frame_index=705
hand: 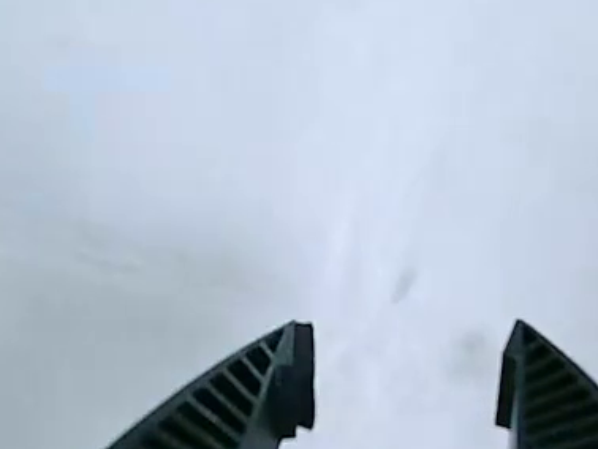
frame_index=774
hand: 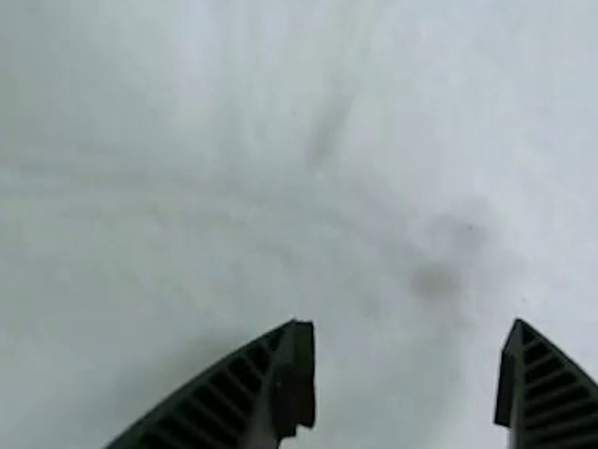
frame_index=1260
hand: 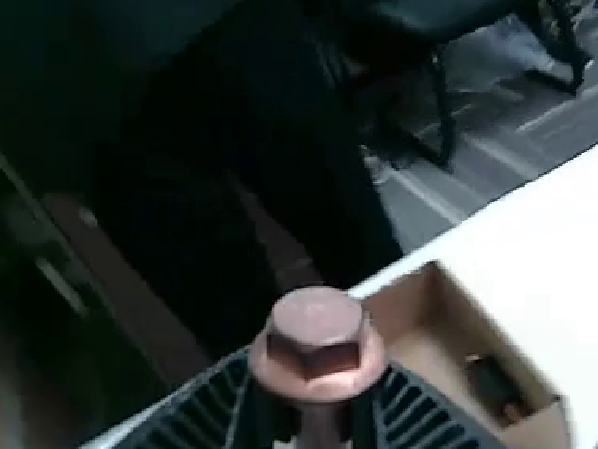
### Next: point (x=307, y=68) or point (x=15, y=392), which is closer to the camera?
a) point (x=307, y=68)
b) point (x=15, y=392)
a

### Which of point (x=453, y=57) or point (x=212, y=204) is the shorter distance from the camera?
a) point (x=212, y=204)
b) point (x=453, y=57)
a

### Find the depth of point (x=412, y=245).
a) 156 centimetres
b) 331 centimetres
a

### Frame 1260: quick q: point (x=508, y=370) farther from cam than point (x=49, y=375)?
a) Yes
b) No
b

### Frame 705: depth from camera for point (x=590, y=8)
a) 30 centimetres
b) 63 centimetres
a

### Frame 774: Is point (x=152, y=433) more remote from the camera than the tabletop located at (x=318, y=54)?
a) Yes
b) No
b

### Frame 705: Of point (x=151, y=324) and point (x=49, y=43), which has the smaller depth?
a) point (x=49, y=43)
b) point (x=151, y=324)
b

